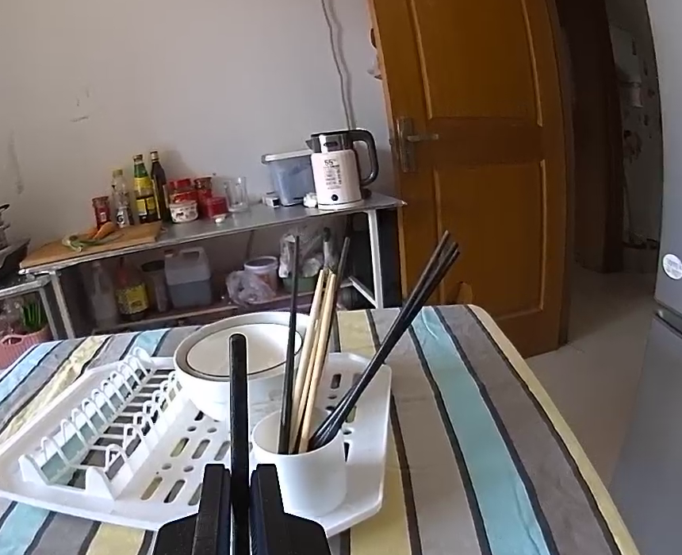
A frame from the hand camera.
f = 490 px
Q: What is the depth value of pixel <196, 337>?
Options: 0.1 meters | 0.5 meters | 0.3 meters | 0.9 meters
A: 0.5 meters
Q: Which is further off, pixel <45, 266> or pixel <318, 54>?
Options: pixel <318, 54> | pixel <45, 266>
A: pixel <318, 54>
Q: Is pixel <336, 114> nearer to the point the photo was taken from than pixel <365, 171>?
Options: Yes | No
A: No
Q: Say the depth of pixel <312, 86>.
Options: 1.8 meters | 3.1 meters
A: 1.8 meters
